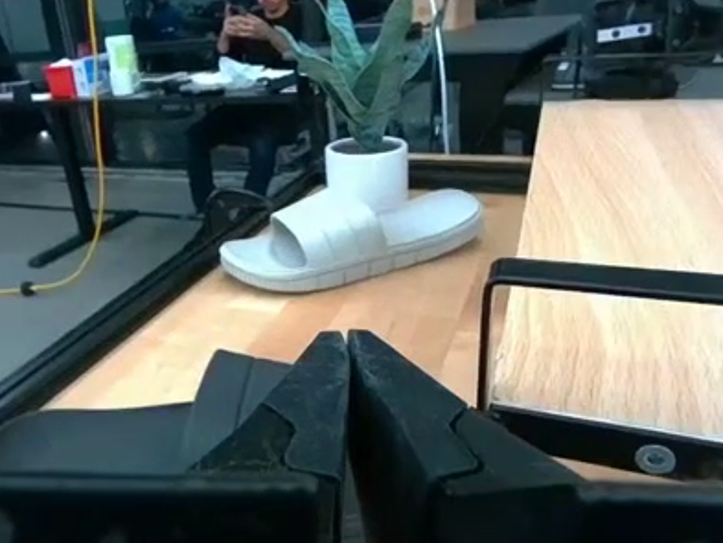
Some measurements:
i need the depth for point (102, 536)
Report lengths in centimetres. Approx. 3.3 centimetres.
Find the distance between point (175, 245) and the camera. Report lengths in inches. Approx. 117.7 inches.
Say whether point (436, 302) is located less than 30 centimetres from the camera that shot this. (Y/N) N.
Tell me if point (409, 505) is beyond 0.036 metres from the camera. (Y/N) Y.
